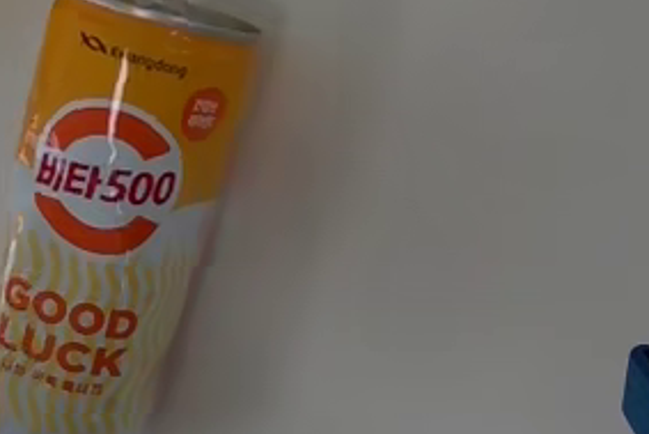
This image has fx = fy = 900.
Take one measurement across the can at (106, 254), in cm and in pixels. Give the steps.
Real span ≈ 4.7 cm
Endpoints: (10, 229), (192, 277)
Span in pixels = √((192 − 10)² + (277 − 229)²) = 188 px
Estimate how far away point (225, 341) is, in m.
0.25
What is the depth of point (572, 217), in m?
0.21
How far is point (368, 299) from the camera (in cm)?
23.4
